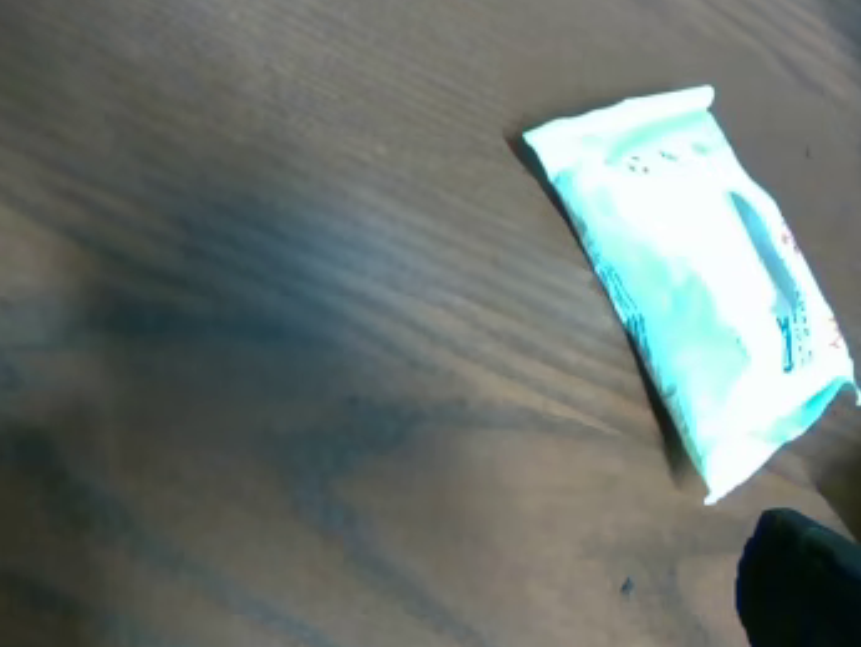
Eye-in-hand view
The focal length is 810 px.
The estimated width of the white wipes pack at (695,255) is 5.8 centimetres.
